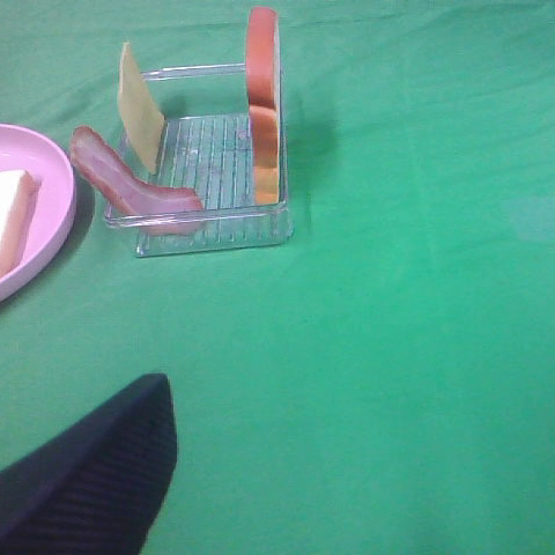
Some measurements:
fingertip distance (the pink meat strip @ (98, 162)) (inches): 14.4
